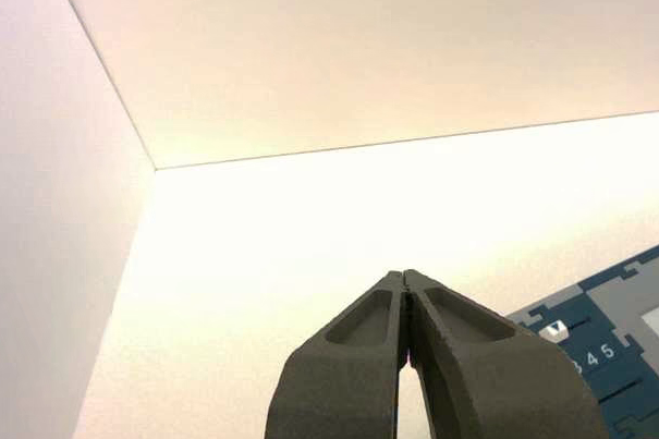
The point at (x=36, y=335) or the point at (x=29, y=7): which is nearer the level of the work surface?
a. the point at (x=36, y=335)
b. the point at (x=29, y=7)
a.
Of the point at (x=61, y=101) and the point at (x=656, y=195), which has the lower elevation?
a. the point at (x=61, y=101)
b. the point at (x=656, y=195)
b.
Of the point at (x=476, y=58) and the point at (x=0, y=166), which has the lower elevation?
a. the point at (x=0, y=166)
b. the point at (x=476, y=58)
b.
